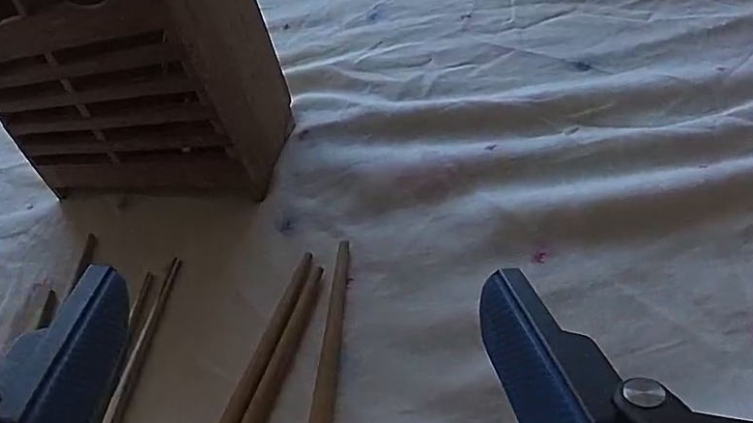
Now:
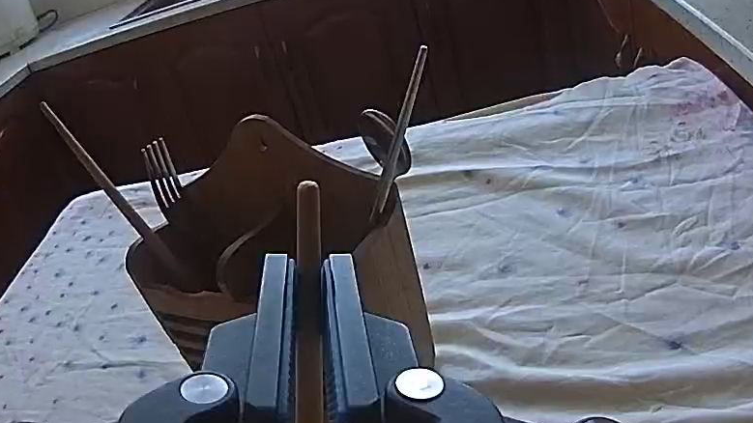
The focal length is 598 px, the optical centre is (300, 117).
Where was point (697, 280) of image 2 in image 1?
[601, 7]
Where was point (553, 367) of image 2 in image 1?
[435, 97]
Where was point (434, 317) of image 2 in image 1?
[290, 64]
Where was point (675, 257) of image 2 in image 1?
out of view
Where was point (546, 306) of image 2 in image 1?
[423, 42]
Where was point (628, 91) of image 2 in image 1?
out of view
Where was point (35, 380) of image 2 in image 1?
out of view
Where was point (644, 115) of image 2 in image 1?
out of view
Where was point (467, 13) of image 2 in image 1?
out of view
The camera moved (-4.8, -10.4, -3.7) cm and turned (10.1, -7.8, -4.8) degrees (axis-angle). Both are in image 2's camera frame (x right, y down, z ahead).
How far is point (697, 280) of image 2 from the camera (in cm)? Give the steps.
Same point in image 1: (601, 7)
Lens distortion: too large to triangulate
Depth ≈ 32.4 cm
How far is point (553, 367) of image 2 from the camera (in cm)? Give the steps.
Same point in image 1: (435, 97)
Lens distortion: too large to triangulate
Depth ≈ 31.6 cm
